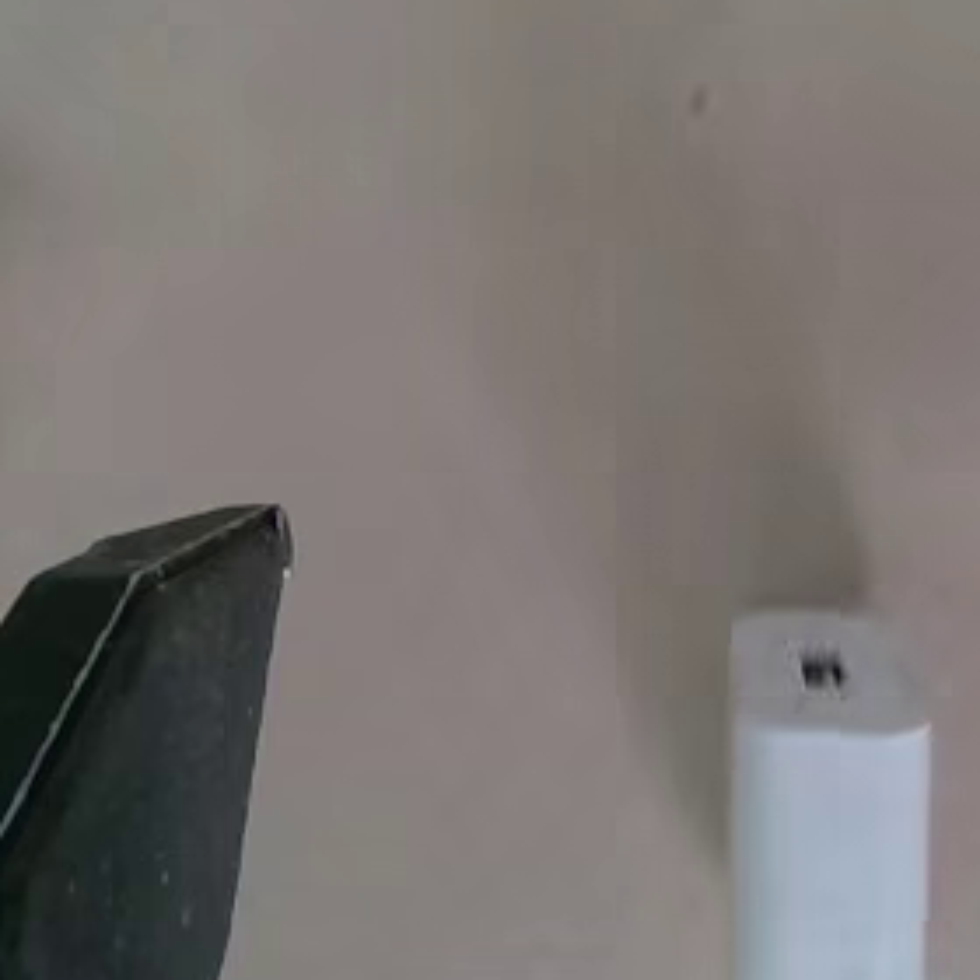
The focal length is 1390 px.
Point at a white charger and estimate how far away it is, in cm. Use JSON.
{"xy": [831, 712], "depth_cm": 16.3}
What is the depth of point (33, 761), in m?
0.07
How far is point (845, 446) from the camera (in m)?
0.19
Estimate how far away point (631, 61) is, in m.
0.18
